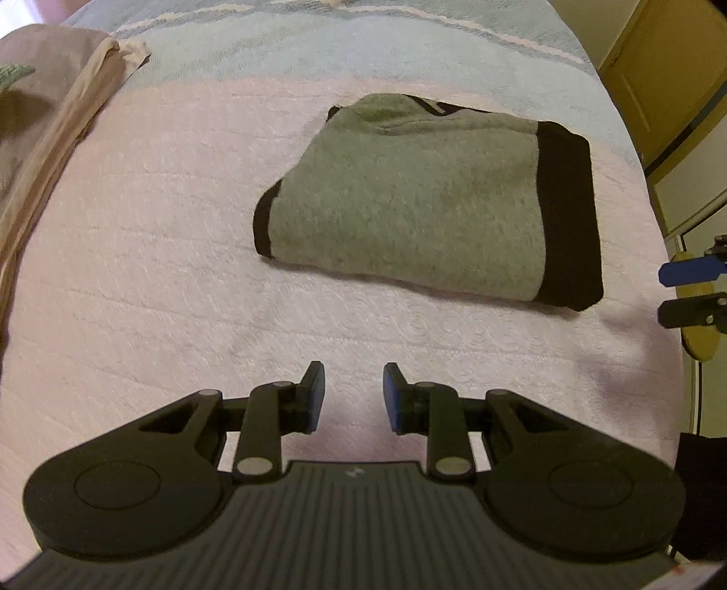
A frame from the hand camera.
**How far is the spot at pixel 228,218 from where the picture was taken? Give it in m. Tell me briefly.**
Roughly 0.302 metres from the viewpoint.

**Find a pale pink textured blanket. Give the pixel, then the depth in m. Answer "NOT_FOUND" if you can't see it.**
181,272, 0.284 metres

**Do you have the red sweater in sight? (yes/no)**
no

